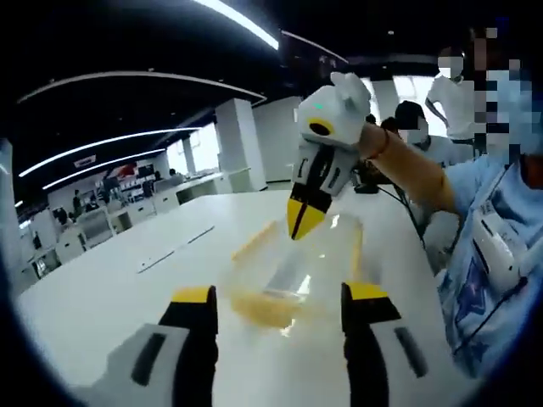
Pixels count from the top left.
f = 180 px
> Estimate how far from the lens pixel (317, 164) is. Measure in cm.
21.3
> Distance from camera to pixel (174, 86) minus distance to pixel (324, 307): what is it in cm?
221.4
> How far does pixel (333, 92) lie from the point of view of this shot in cm?
14.7
> in the picture how much farther away pixel (124, 185) is than pixel (342, 173)
Measure in cm.
380.4
> Depth reading at pixel (230, 116) in cm?
402.3
